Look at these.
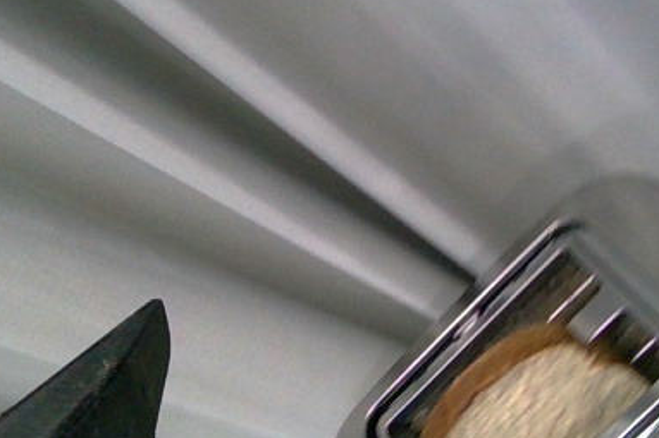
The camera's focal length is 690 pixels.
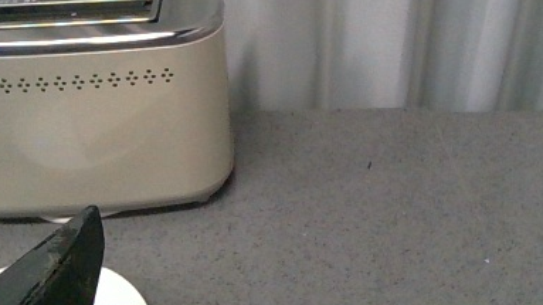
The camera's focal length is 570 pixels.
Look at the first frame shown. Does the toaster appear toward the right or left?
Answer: Right.
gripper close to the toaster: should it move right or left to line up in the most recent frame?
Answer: Left.
